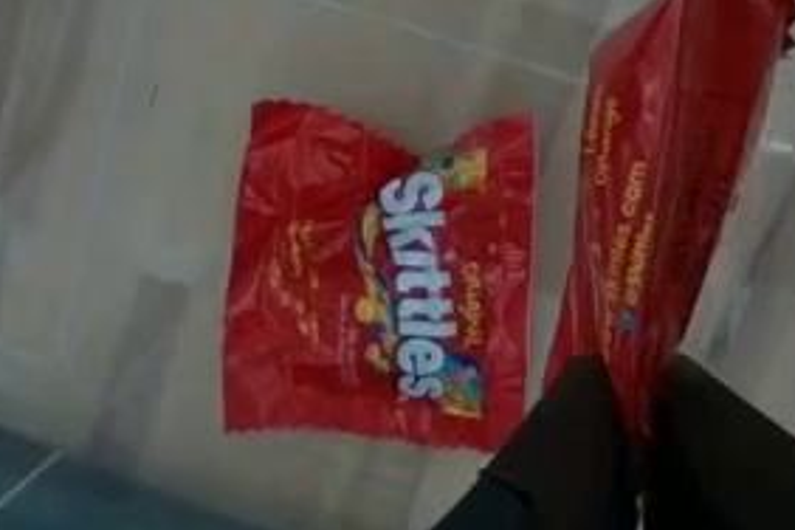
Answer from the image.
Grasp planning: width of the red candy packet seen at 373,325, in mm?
about 69 millimeters
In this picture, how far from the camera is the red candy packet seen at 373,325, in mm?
about 208 millimeters
